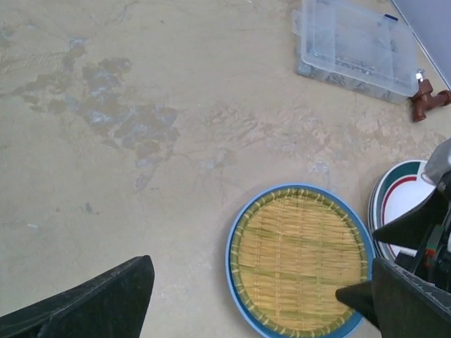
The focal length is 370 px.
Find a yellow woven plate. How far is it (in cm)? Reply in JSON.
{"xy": [297, 249], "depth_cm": 45.1}
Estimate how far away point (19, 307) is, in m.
0.340
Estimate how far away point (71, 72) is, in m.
0.420
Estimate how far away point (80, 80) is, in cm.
42.2
